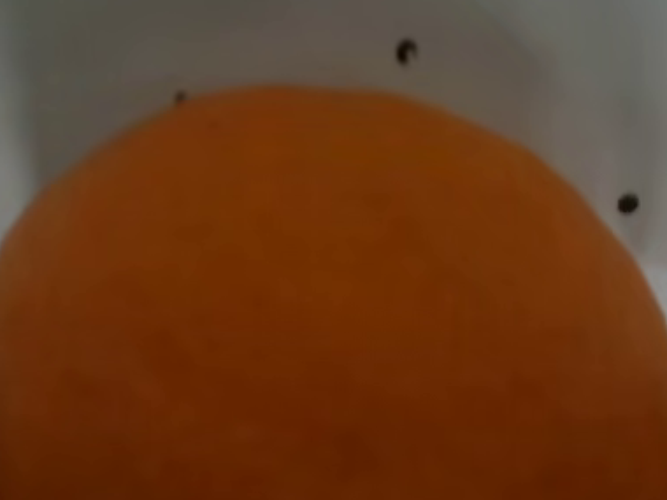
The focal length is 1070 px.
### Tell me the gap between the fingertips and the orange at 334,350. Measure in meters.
0.022 m

